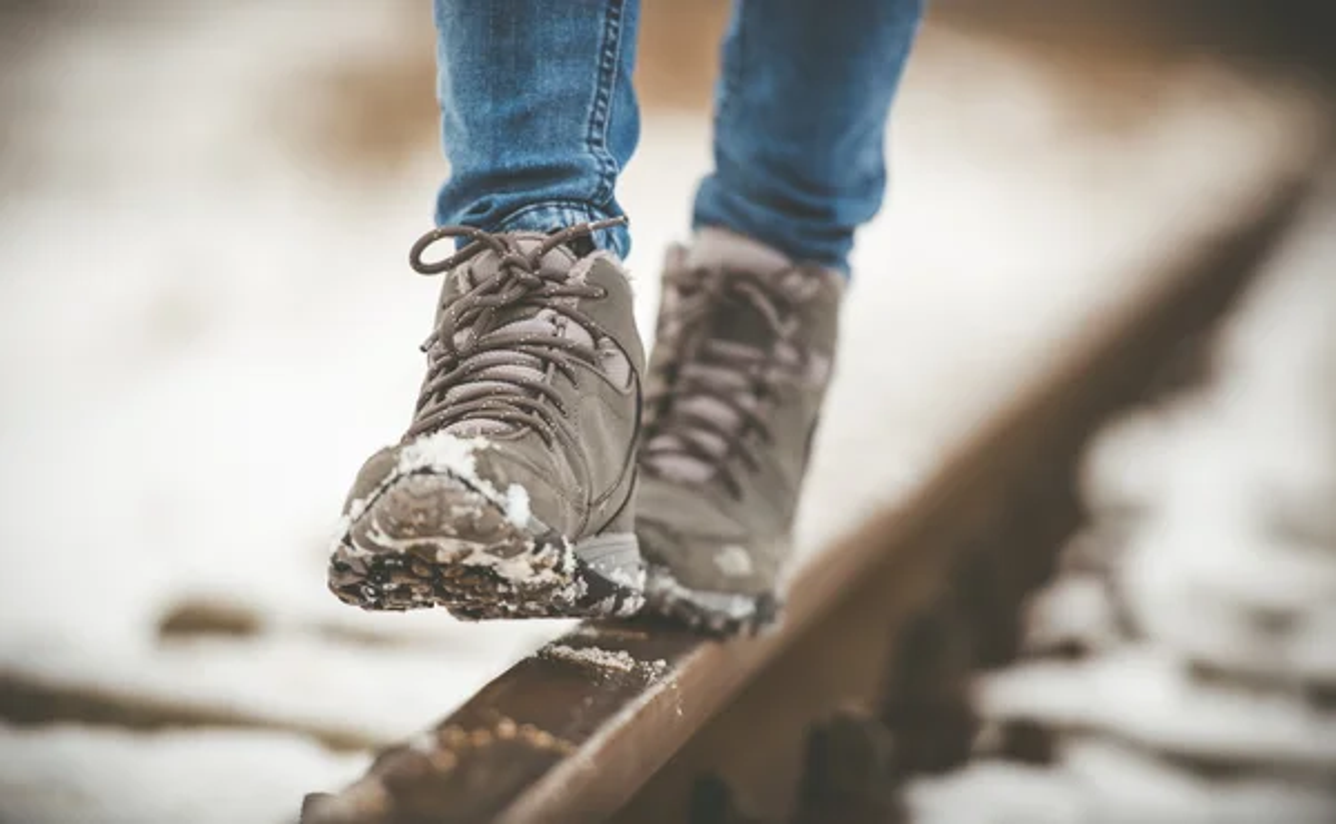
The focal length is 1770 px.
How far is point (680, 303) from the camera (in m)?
0.84
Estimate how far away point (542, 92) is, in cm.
68.8
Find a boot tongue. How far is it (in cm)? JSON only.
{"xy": [506, 324], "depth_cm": 69.2}
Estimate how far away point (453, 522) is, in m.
0.61
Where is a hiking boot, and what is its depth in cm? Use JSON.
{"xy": [731, 426], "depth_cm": 81.1}
